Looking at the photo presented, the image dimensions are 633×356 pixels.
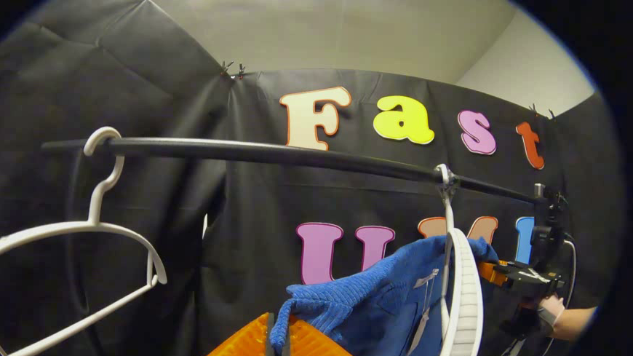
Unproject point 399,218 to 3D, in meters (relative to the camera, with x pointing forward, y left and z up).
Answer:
(0.692, -0.264, -0.137)

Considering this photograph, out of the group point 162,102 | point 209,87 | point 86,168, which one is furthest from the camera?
point 209,87

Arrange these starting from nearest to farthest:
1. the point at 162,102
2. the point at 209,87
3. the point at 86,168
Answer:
the point at 86,168
the point at 162,102
the point at 209,87

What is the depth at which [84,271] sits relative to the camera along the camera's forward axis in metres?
0.252

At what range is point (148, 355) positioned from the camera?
1.075 feet

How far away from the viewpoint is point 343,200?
2.393 ft

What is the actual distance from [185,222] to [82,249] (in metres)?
0.351

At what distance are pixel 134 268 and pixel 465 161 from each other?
3.646 ft

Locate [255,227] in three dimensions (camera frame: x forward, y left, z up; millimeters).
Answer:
(730, 199, -184)

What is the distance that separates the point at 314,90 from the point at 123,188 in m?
0.765

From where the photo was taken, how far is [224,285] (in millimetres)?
669

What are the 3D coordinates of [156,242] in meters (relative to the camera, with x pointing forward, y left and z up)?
(0.480, 0.418, -0.183)

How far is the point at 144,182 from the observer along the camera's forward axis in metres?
0.467

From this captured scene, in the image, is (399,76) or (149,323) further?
(399,76)

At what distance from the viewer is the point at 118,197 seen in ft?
1.258

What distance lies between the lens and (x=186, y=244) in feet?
2.008

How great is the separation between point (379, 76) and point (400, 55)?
2.882 feet

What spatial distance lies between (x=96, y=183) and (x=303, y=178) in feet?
1.981

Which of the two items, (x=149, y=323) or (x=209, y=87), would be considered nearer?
(x=149, y=323)

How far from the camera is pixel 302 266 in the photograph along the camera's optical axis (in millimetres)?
681

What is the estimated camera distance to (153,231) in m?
0.474

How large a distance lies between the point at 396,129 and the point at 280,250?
626mm
